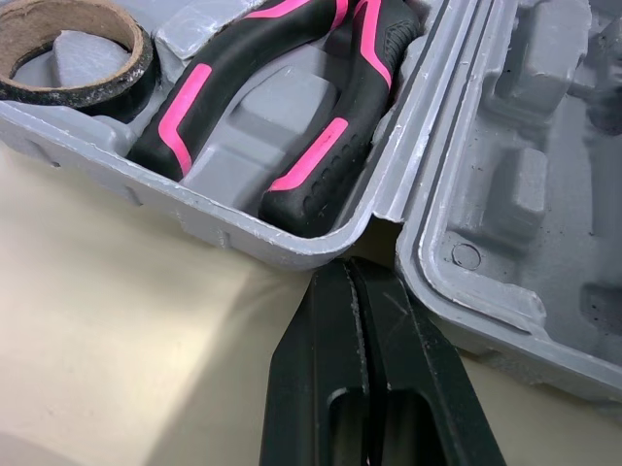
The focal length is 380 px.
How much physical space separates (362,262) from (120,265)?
0.06 meters

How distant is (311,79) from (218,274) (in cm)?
6.2

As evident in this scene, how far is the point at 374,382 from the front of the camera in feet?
0.19

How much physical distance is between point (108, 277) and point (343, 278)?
0.197 feet

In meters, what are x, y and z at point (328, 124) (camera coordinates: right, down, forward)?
(0.003, -0.026, 0.092)

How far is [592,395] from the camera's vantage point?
7.5 centimetres

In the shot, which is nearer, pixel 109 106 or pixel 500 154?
pixel 109 106

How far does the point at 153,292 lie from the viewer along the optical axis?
0.308 ft

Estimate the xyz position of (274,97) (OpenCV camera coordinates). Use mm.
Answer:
(-11, -38, 106)

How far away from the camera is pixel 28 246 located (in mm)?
95

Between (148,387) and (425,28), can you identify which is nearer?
(148,387)

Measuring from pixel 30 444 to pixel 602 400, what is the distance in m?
0.11

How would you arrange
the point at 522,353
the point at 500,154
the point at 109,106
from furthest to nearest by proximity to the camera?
the point at 500,154
the point at 109,106
the point at 522,353

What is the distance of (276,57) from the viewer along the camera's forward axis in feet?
0.38

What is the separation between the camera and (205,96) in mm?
92

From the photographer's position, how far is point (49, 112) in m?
0.08

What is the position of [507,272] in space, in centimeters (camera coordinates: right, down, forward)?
(4.9, 1.0, 9.8)

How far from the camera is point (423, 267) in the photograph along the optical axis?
0.07m

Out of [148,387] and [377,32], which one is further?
[377,32]

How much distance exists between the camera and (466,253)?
9.9cm

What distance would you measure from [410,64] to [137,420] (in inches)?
4.29

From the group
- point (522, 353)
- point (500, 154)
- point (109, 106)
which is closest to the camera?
point (522, 353)

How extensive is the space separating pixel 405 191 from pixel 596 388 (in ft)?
0.17
